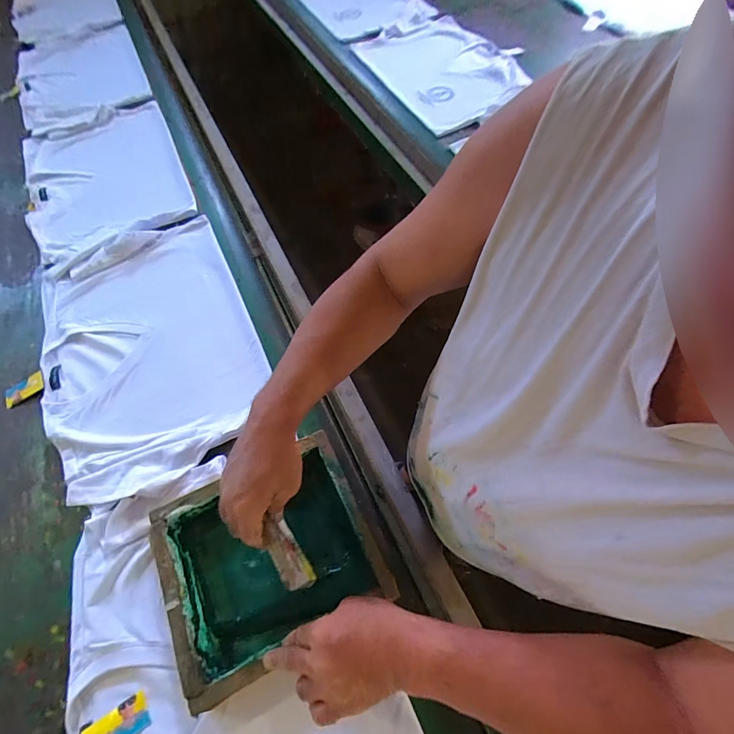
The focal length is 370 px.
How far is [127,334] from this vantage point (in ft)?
2.249

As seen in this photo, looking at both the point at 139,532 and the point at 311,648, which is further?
the point at 139,532

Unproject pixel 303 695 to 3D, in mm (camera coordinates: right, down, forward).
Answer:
(-66, 345, 387)

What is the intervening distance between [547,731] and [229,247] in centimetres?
85.3

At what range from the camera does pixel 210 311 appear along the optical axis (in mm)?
706

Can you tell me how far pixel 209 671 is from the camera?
44.3cm

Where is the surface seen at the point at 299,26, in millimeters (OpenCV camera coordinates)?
(-215, -1088, 1176)

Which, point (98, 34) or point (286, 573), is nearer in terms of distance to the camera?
point (286, 573)

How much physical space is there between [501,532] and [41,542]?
637 mm

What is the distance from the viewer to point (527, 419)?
299 mm

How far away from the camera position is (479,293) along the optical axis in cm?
31.8

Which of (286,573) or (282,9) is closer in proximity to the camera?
(286,573)

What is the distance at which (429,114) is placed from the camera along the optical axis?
945 millimetres

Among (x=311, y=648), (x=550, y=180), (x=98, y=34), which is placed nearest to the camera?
(x=550, y=180)

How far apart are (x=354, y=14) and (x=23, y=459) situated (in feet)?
5.040

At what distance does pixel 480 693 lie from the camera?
332 millimetres

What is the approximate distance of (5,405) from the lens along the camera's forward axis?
0.631 m

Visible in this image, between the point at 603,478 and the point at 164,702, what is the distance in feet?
1.824

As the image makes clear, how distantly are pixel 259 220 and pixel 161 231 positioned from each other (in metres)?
0.207

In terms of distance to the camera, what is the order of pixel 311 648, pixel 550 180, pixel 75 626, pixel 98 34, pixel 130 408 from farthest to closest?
pixel 98 34 > pixel 130 408 > pixel 75 626 > pixel 311 648 > pixel 550 180

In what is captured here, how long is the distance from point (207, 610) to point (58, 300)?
64.9 cm

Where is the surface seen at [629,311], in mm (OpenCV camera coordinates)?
(154, -32, 217)

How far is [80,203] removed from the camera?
2.809ft
